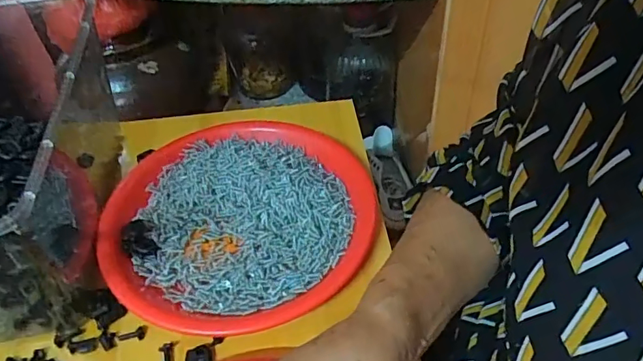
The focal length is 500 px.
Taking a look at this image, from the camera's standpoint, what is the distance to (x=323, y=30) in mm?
1089

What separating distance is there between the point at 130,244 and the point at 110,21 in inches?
25.79

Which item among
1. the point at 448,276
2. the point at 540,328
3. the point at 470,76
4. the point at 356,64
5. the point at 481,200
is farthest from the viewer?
the point at 356,64

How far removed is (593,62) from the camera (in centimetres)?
22.6

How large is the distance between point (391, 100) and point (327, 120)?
63.4cm

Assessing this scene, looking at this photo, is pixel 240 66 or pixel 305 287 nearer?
pixel 305 287

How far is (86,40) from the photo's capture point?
0.889 meters

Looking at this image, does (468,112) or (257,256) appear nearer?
(257,256)

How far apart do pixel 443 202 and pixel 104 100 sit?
0.852 m

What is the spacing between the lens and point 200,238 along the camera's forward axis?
432 millimetres

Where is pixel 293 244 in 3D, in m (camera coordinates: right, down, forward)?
(-0.023, 0.053, 0.414)

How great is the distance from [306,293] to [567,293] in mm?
203

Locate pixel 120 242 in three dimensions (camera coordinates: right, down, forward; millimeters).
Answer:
(-168, 52, 418)

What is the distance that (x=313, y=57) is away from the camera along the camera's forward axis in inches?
46.91

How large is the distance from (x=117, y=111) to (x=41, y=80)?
156 millimetres

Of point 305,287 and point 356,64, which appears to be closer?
point 305,287

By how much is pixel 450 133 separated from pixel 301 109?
38.1 cm

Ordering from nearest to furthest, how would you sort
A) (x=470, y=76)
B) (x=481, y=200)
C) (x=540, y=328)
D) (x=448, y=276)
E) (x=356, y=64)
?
(x=540, y=328), (x=448, y=276), (x=481, y=200), (x=470, y=76), (x=356, y=64)

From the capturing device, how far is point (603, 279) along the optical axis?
0.680 feet

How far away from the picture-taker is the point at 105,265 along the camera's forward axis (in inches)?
15.71

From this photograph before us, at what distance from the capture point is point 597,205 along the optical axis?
0.680 feet

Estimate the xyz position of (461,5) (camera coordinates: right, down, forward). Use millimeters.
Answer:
(194, -243, 688)

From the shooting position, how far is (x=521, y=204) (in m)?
0.255
